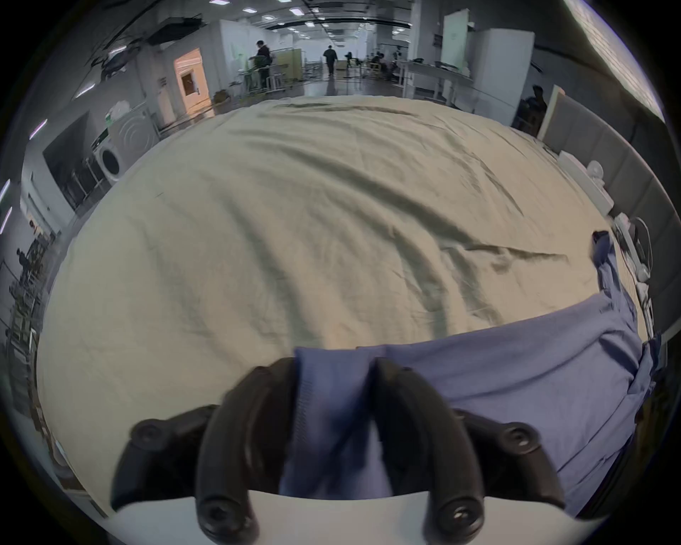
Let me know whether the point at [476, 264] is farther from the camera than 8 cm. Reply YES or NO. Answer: YES
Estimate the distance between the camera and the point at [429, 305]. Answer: 12.3 cm
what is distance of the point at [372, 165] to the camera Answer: 21.5 cm
